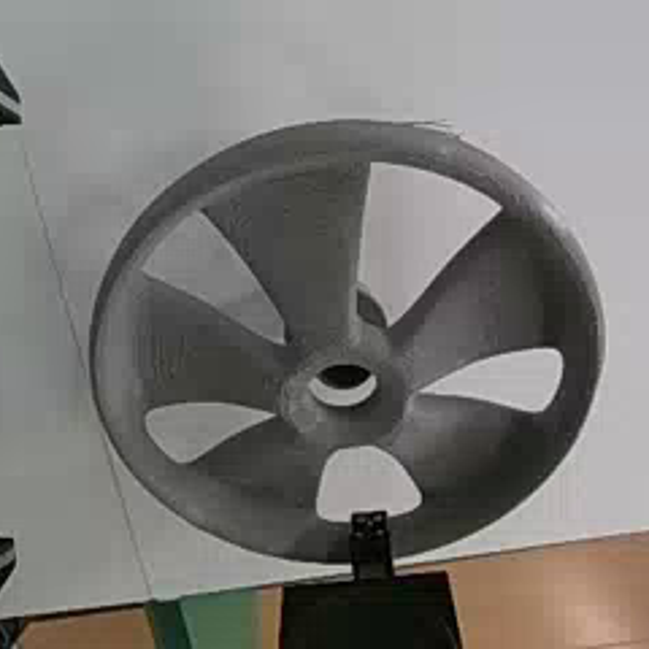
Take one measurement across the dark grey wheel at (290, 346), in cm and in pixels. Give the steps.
Physical size ≈ 26.7 cm
Edges: (92, 369), (599, 311)
Apparent size = sqrt((599 - 92)^2 + (369 - 311)^2) = 510 px
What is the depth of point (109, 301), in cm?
29.9
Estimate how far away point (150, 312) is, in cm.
33.1
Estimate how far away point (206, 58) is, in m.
0.381
